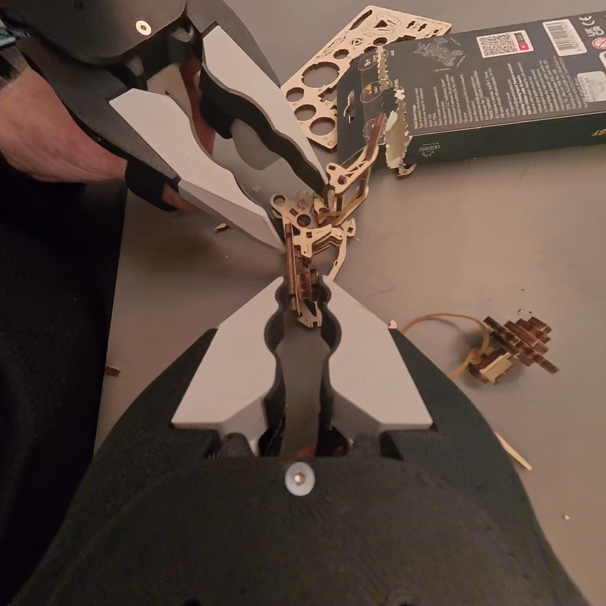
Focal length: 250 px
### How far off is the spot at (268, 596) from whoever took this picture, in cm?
About 3.7cm.

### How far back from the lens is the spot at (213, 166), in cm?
About 12.8cm.

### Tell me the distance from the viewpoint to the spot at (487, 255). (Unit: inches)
About 6.2in.

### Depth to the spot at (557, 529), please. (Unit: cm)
About 11.3cm.

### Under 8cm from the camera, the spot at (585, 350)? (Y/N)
N.

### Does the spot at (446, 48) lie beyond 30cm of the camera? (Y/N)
N.

